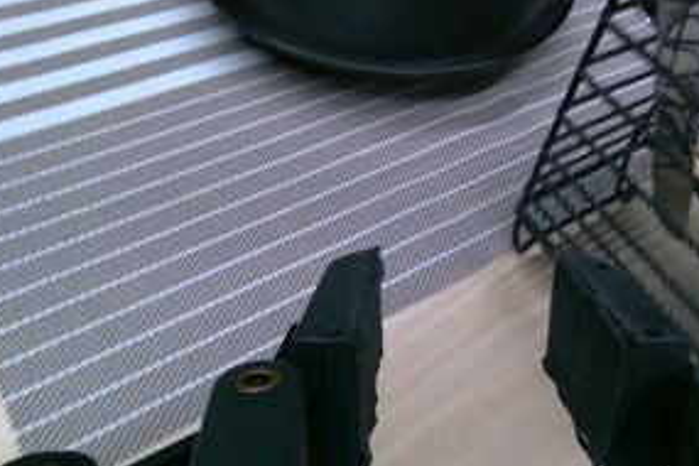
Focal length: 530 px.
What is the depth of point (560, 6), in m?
0.28
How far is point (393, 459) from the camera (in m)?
0.18
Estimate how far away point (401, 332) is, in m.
0.20
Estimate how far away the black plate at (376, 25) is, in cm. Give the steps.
Physical span ≈ 15.6 cm
Edges: (239, 26), (557, 26)
Span in pixels = 557 − 239 = 318 px
Distance from the camera = focal length × physical span / span in pixels = 530 × 15.6 / 318 = 26.0 cm
